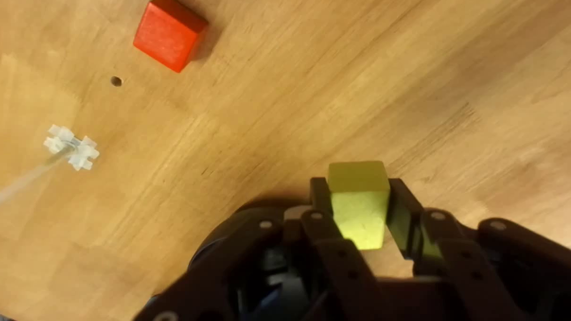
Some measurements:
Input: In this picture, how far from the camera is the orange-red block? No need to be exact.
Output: 0.24 meters
